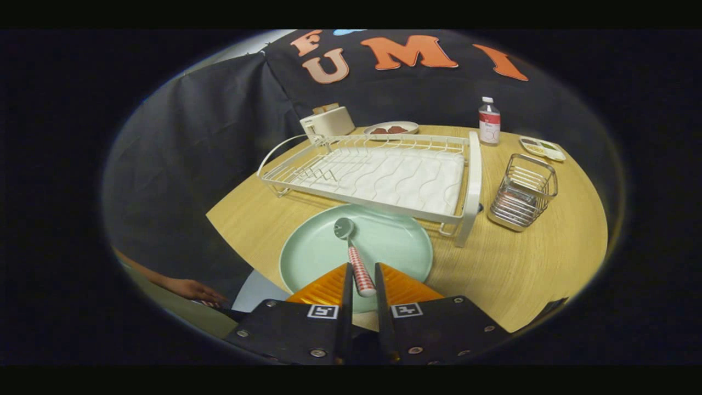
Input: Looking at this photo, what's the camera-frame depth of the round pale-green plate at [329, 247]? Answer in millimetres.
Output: 241 mm.
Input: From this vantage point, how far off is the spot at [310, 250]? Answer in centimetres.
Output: 24.3 cm.
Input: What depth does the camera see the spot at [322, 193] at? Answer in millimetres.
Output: 286 mm.
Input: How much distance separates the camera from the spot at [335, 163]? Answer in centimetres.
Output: 46.1 cm.
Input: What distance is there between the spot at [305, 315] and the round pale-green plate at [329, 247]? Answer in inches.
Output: 7.0 in.
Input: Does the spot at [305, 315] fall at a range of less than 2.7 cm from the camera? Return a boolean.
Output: False
